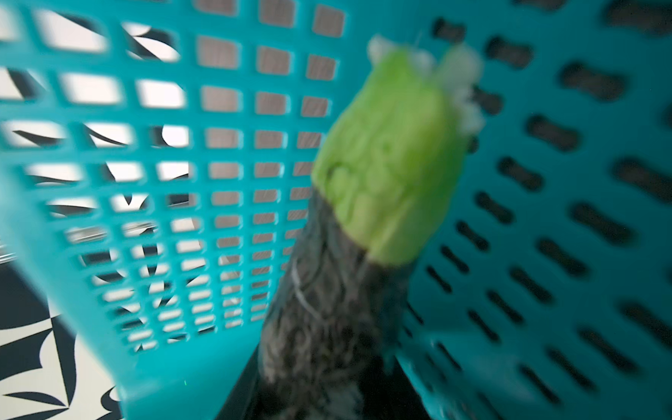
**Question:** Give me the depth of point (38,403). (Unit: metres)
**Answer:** 0.451

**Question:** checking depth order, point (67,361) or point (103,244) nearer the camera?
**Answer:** point (103,244)

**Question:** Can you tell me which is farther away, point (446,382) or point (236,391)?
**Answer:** point (446,382)

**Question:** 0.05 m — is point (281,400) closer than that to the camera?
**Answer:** nope

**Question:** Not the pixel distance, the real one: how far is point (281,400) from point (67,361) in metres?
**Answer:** 0.697

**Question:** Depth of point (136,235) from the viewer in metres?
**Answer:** 0.081

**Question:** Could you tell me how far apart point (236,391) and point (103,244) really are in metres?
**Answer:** 0.059

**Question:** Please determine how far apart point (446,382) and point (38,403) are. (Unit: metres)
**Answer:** 0.732

